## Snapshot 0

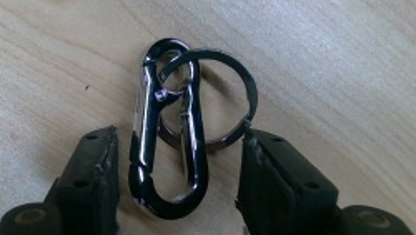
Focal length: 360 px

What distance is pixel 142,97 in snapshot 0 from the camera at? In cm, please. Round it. 9 centimetres
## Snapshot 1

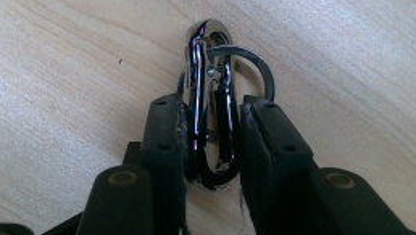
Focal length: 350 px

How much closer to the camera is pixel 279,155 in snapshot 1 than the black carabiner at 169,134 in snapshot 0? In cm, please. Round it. 4 centimetres
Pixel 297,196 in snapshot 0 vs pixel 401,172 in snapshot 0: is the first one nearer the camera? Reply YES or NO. YES
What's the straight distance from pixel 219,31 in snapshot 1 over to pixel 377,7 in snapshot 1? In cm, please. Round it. 5 centimetres
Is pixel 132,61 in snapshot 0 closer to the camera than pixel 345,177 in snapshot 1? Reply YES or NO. NO
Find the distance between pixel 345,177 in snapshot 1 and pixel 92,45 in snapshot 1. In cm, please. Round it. 8 centimetres
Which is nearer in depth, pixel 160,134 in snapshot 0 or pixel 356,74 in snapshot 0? Pixel 160,134 in snapshot 0
